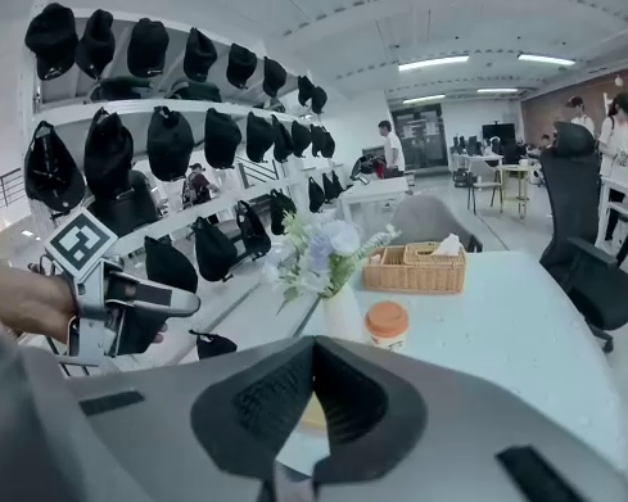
Not the pixel distance, the real one: how far is the orange-lidded jar at (387, 326) from the surface at (344, 159), in millimetres? A rough figure will do.
5223 millimeters.
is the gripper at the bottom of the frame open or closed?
It looks open, with a gap between the two black fingers.
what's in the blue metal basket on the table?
The basket isn't blue metal, it's tan wicker, and it has what looks like white tissue in it.
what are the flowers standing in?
in a white vase
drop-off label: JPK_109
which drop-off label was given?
The drop-off label is JPK_109.
